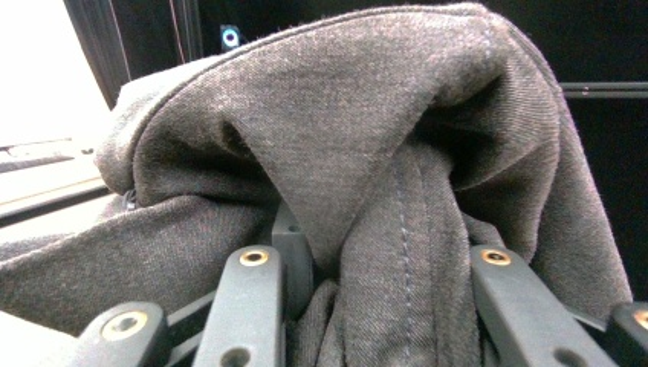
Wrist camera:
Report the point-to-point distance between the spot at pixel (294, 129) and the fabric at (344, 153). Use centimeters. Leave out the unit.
1.3
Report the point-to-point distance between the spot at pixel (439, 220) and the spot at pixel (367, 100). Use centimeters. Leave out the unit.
3.2
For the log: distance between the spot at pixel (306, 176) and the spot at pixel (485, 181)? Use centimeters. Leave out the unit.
4.5
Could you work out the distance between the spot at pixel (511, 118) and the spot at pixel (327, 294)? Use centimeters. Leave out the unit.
5.9
